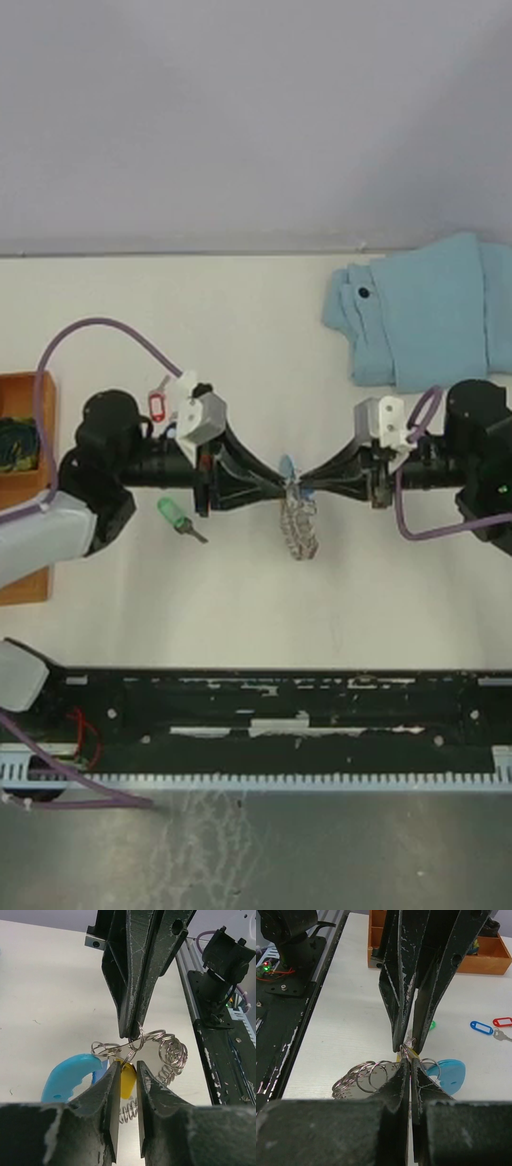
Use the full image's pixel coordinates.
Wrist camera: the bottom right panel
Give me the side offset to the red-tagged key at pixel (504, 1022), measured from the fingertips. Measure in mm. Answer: 196mm right
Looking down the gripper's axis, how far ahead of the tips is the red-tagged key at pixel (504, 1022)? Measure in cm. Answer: roughly 22.2cm
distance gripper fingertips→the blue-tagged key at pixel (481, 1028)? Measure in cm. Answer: roughly 31.0cm
